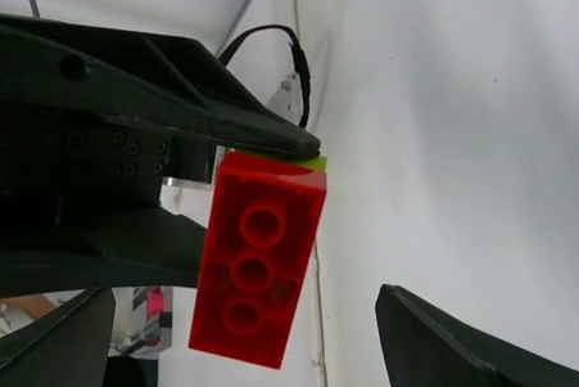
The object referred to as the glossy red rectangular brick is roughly seven centimetres long.
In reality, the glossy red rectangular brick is three centimetres wide.
